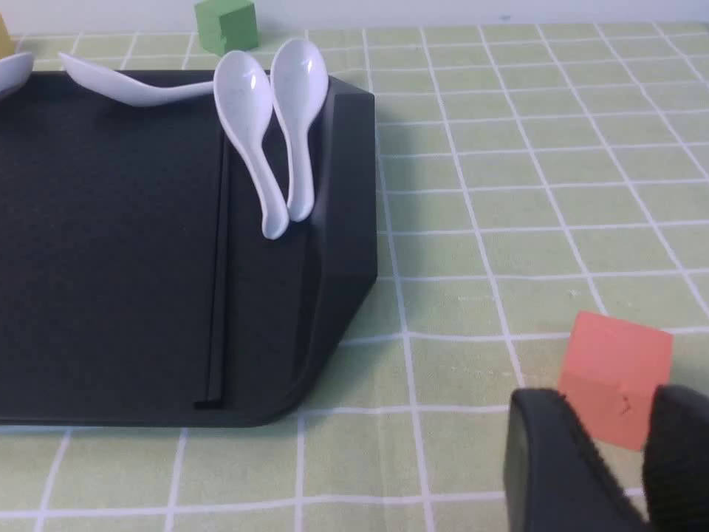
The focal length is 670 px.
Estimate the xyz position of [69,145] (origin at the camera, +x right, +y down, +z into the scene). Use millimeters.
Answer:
(-177, -75, 410)

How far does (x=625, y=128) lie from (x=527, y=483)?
387 millimetres

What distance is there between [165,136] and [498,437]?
10.93 inches

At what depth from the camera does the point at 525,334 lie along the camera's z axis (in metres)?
0.306

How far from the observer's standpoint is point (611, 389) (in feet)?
0.828

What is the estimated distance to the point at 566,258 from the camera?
0.341 m

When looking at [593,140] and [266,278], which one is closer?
[266,278]

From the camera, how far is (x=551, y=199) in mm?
376

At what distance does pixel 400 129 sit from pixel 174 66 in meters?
0.192

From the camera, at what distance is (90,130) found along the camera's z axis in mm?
424

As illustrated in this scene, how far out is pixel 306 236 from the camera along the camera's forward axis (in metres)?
0.350

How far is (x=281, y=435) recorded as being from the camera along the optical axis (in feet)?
0.880

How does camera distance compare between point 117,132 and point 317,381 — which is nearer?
point 317,381

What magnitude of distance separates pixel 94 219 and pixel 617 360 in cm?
26.9

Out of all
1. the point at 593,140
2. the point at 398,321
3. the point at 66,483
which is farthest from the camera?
the point at 593,140

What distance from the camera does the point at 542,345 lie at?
30.1 cm

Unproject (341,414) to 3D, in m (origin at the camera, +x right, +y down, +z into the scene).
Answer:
(-0.005, 0.061, 0.275)

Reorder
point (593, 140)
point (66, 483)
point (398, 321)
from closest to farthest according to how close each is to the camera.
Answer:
point (66, 483), point (398, 321), point (593, 140)

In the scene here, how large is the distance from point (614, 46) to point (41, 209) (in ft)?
1.346

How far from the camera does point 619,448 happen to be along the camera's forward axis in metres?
0.271

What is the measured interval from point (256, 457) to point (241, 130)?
0.210 meters

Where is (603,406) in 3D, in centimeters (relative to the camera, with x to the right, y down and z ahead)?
(9.4, 5.4, 26.0)

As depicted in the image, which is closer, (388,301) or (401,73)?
(388,301)
